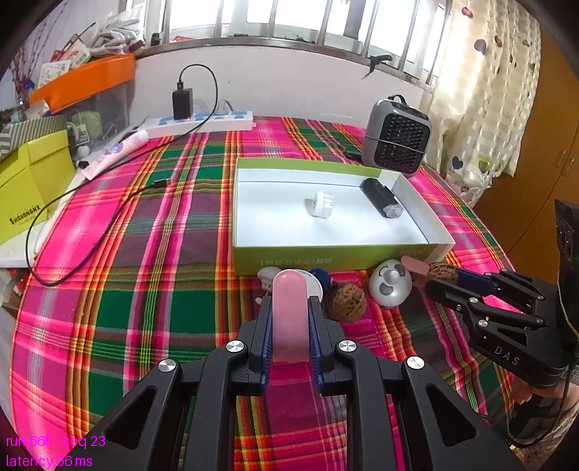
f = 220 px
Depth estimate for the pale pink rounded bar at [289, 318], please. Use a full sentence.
In this image, the depth of the pale pink rounded bar at [289, 318] is roughly 104 millimetres.
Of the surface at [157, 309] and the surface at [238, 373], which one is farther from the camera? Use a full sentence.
Depth comparison of the surface at [238, 373] and the surface at [157, 309]: the farther is the surface at [157, 309].
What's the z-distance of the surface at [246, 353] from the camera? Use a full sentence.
From the lens, the surface at [246, 353] is about 75 millimetres away.
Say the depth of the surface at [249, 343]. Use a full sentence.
The surface at [249, 343] has a depth from the camera of 81 millimetres.
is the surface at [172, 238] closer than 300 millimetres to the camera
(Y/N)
Y
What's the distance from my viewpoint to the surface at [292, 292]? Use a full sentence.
The estimated depth of the surface at [292, 292] from the camera is 110 millimetres.
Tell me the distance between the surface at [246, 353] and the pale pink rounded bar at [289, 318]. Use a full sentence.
In the real scene, the surface at [246, 353] and the pale pink rounded bar at [289, 318] are separated by 34 millimetres, point to point.
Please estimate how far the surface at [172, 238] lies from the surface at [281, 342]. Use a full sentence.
A string stretched from the surface at [172, 238] to the surface at [281, 342] would measure 160 millimetres.
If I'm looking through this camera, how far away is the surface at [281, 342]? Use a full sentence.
Relative to the camera, the surface at [281, 342] sits at a depth of 99 millimetres.
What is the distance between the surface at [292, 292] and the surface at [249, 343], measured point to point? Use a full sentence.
The surface at [292, 292] and the surface at [249, 343] are 37 millimetres apart.
